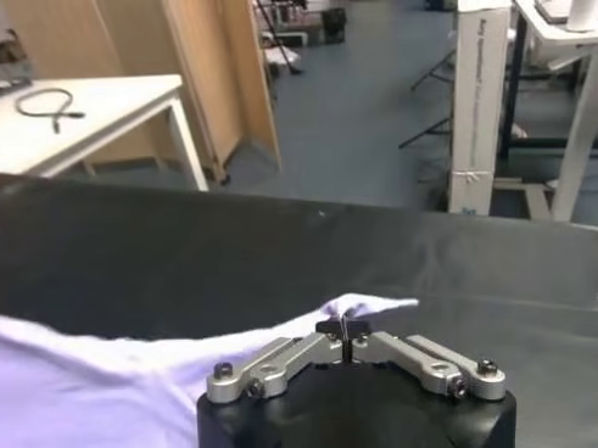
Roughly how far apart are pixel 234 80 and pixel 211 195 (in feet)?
6.462

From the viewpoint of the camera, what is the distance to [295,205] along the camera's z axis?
52.8 cm

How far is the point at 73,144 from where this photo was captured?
924mm

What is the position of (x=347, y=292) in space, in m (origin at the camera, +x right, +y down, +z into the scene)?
(0.048, 0.066, 0.384)

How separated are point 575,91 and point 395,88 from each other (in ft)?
4.289

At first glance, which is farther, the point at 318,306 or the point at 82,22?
the point at 82,22

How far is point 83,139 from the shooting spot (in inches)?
37.28

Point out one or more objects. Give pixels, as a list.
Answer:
- lavender fabric (78, 367)

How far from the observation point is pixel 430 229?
436 mm

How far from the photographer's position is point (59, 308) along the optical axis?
44.5 centimetres

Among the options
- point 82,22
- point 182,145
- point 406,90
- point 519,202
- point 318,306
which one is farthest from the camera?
point 406,90

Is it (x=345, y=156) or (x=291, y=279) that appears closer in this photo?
(x=291, y=279)

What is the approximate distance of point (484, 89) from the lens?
39.33 inches

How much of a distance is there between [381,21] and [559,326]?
20.245ft

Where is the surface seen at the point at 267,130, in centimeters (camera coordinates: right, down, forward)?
(-18.2, -54.9, 239.3)

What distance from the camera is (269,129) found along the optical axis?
7.733ft

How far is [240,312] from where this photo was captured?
391 mm

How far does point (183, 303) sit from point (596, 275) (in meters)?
0.394
